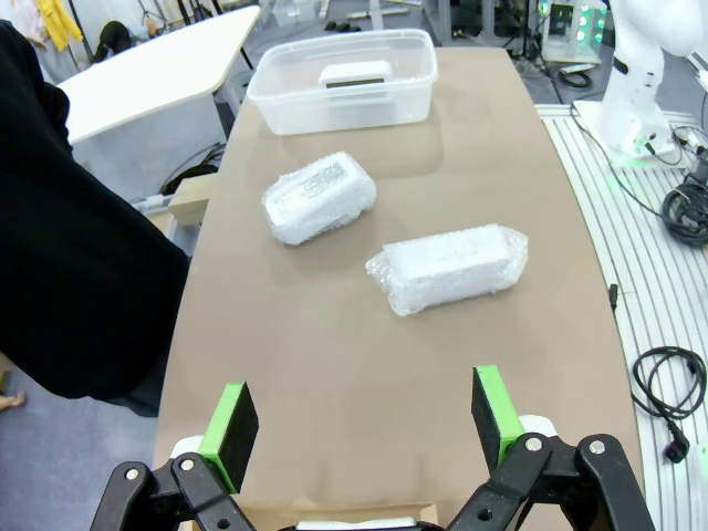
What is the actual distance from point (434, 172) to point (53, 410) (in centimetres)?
200.7

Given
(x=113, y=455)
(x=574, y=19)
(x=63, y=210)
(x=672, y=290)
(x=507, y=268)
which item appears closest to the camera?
(x=507, y=268)

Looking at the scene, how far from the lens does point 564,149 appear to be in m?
0.778

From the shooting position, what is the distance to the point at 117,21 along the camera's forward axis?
3.122 meters

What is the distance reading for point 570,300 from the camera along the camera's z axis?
0.467 metres

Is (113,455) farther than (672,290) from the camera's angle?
Yes

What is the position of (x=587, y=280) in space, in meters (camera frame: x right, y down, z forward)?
(0.307, 0.011, 0.476)

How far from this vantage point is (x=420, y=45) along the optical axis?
2.274 ft

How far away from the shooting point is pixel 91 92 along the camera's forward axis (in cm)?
111.8

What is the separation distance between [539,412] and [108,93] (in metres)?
1.434

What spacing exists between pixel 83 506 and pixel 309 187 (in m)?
1.722

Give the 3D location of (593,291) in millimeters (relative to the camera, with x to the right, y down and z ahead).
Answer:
(311, 26, 467)

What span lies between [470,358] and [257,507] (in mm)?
302

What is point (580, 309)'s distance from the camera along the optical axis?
458 millimetres

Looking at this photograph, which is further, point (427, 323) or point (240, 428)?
point (427, 323)

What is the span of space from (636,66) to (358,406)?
0.792 m

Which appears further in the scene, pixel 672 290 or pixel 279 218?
pixel 672 290

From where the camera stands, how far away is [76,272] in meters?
0.505

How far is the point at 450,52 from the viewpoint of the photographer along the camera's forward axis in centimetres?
80.2

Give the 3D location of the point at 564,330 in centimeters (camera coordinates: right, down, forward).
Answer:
(25.6, 7.2, 44.9)

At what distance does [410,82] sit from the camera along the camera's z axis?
582mm

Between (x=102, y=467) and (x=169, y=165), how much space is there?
1.720m

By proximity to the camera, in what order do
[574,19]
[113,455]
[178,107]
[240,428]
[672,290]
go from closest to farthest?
[240,428] → [672,290] → [113,455] → [574,19] → [178,107]
